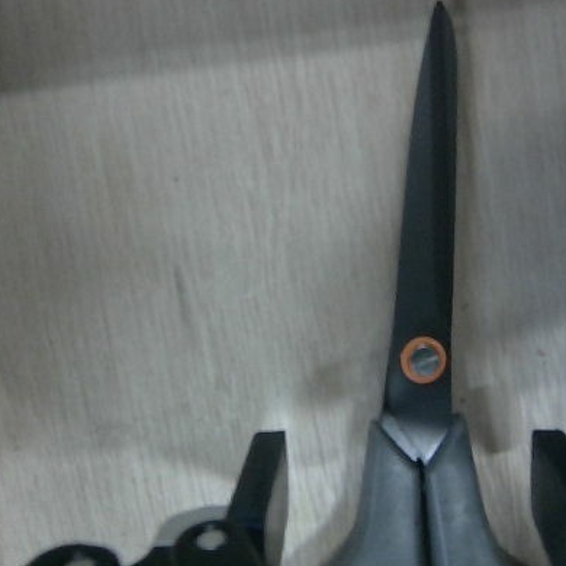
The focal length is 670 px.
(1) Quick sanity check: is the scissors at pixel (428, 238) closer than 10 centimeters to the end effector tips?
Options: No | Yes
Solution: Yes
